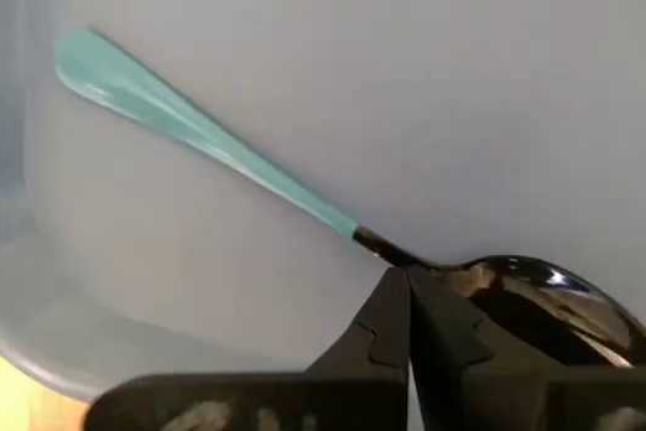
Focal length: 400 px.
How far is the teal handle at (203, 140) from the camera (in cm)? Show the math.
True span ≈ 12.0 cm
Endpoints: (57, 42), (350, 238)
Span in pixels = √((350 - 57)² + (238 - 42)²) = 353 px
Distance = focal length · true span / span in pixels = 400 · 12.0 / 353 = 13.6 cm
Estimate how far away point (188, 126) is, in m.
0.130
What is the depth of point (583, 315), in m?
0.116
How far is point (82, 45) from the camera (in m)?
0.132
